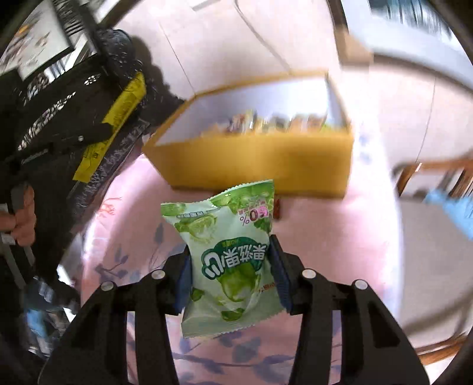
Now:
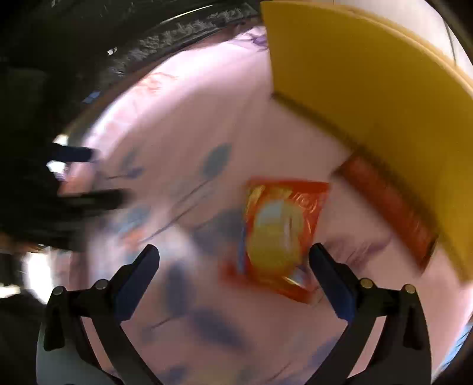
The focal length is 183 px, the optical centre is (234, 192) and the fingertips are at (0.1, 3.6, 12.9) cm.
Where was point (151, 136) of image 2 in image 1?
[123, 237]
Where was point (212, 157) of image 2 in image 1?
[157, 231]
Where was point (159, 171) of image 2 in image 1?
[136, 252]
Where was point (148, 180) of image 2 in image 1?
[132, 259]
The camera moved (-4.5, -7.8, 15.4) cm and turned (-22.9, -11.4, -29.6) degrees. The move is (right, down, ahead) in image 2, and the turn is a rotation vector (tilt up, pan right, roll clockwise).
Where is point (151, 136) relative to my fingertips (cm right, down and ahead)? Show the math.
Match in image 1: (123, 237)
Lens distortion: too large to triangulate
Depth ≈ 19.9 cm
Right of the camera ≈ -10.2 cm
Down from the camera ≈ -6.8 cm
Offset = (right, down, depth) - fingertips = (-10.2, -6.8, 19.9) - (0.1, 3.6, 12.9) = (-10.3, -10.4, 7.0) cm
Is that point where the fingertips would close? no
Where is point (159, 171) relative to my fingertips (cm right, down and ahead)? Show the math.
Match in image 1: (136, 252)
Lens distortion: too large to triangulate
Depth ≈ 17.0 cm
Right of the camera ≈ -7.5 cm
Down from the camera ≈ -2.1 cm
Offset = (right, down, depth) - fingertips = (-7.5, -2.1, 17.0) - (0.1, 3.6, 12.9) = (-7.6, -5.7, 4.1) cm
Is that point where the fingertips would close? no
